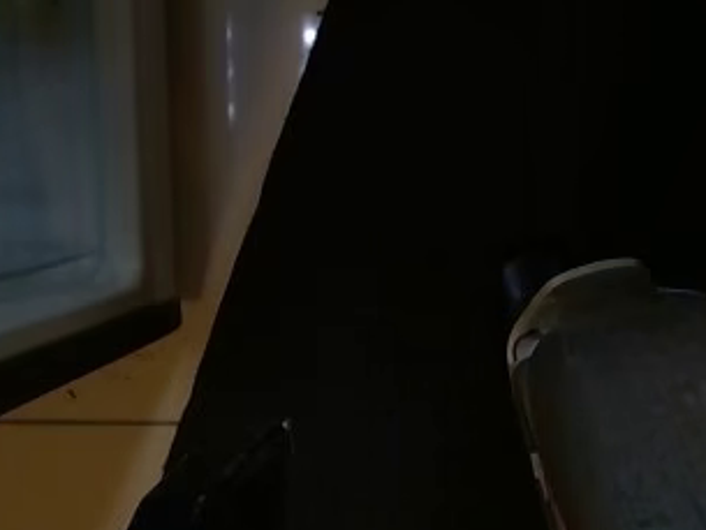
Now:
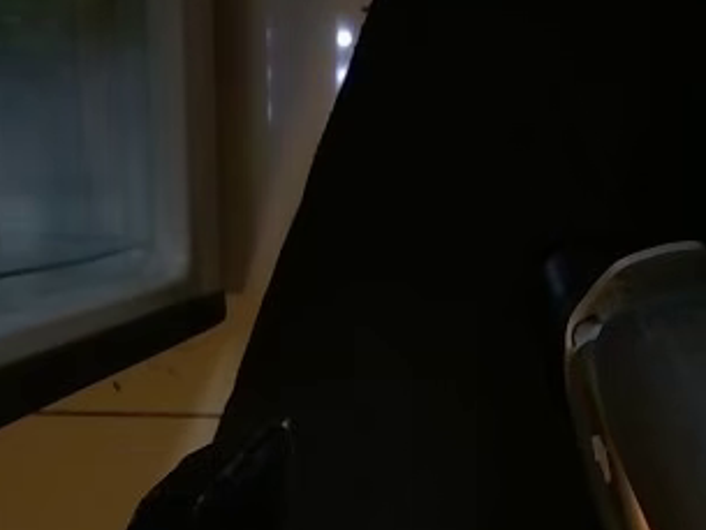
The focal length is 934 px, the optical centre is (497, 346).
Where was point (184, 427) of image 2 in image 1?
[141, 434]
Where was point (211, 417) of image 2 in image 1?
[169, 425]
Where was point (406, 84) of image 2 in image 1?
[362, 87]
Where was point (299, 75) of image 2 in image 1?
[257, 74]
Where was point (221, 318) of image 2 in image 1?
[176, 325]
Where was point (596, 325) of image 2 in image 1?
[535, 340]
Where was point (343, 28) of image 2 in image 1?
[306, 25]
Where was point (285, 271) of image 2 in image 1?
[243, 277]
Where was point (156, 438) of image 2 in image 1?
[113, 446]
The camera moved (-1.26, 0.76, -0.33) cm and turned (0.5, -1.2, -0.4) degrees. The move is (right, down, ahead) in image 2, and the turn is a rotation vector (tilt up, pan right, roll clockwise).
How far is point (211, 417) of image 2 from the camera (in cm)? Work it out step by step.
In image 1: (169, 425)
Lens distortion: small
Without the rotation = (169, 425) rotated by (-0.5, 1.2, 0.4) degrees = (190, 430)
Parallax in x = 190 - 211 = -21 px
Pixels from centre = 190 - 497 = -307 px
Depth = (focal length * move right - pixels from centre * move ahead) / parallax = (934 * (-1.26) - (-307) * (-0.33)) / (-21) = (-1176.84 - 101.31) / (-21) = -1278.15 / (-21) = 60.9 cm
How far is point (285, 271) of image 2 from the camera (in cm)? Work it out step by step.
In image 1: (243, 277)
Lens distortion: small
Without the rotation = (243, 277) rotated by (-0.5, 1.2, 0.4) degrees = (264, 284)
Parallax in x = 264 - 285 = -21 px
Pixels from centre = 264 - 497 = -233 px
Depth = (focal length * move right - pixels from centre * move ahead) / parallax = (934 * (-1.26) - (-233) * (-0.33)) / (-21) = (-1176.84 - 76.89) / (-21) = -1253.73 / (-21) = 59.7 cm
